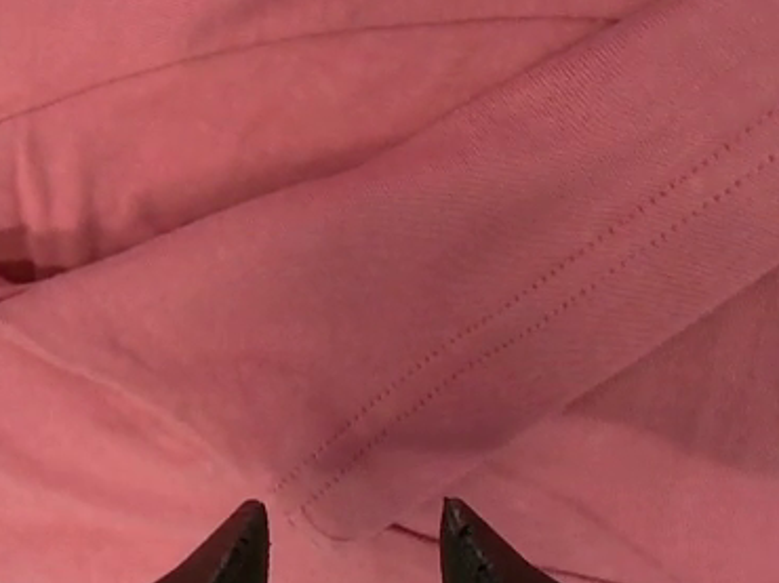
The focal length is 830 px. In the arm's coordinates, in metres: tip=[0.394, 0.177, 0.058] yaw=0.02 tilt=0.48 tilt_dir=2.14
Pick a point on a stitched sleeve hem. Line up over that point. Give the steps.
Stitched sleeve hem: at (558, 236)
Going straight down, the gripper lands at: (401, 406)
Gap right in the image ≈ 0.029 m
Gap up in the image ≈ 0.038 m
Image right, in the arm's axes = (cos(yaw), sin(yaw)) = (cos(0.02), sin(0.02)) = (1.000, 0.020)
Image up, in the arm's axes = (-sin(yaw), cos(yaw)) = (-0.020, 1.000)
Move = gap right × image right + gap up × image up = 0.029 × (1.000, 0.020) + 0.038 × (-0.020, 1.000) = (0.028, 0.039) m
Goal = tip + move = (0.394, 0.177) + (0.028, 0.039) = (0.422, 0.216) m
Length of the move = √(0.028² + 0.039²) = 0.048 m
Lined up already (within 0.02 m)? 0.048 ≥ 0.02, so no
